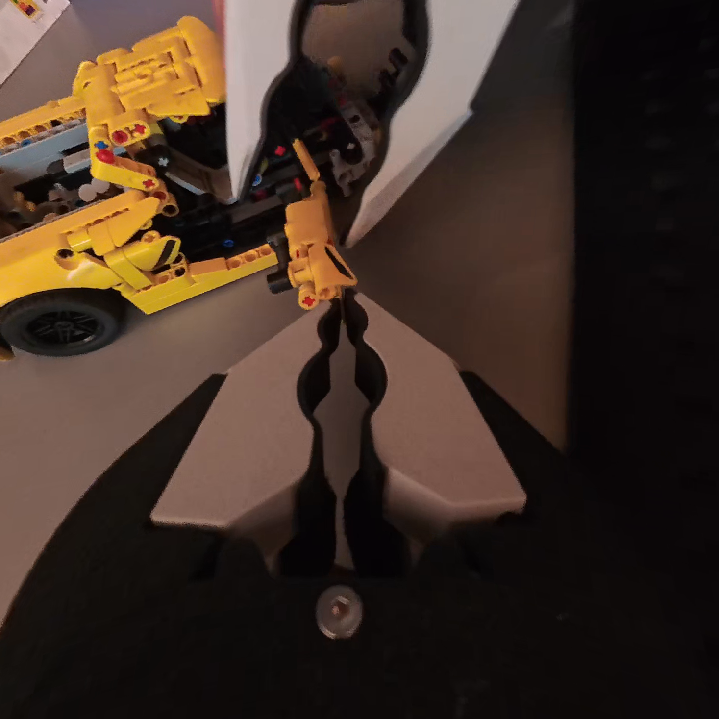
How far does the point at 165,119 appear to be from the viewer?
0.152 meters

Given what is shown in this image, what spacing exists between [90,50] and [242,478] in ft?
1.320

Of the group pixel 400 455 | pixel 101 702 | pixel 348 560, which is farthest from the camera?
pixel 348 560

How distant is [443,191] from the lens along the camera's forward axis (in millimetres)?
197

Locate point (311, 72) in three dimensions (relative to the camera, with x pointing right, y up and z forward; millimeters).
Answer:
(-23, 135, 178)

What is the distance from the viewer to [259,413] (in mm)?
85

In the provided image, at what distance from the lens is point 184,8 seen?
0.300 meters

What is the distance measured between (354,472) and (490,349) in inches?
2.92

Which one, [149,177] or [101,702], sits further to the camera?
[149,177]

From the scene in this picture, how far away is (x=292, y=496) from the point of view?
0.227 feet

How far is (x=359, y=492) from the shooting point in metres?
0.151

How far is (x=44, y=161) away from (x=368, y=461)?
0.227 meters

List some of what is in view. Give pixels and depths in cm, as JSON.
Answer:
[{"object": "yellow brick-built car", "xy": [82, 232], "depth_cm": 15.0}, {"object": "grey table", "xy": [31, 477], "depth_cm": 17.3}, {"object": "small yellow sub-assembly", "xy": [310, 242], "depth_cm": 14.3}]

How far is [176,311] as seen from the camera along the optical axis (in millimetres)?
194

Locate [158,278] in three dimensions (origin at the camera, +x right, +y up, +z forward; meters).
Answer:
(-0.090, 0.036, 0.172)

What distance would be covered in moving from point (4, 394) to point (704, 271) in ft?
1.001

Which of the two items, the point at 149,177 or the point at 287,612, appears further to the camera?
the point at 149,177

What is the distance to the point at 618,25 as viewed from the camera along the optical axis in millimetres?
198
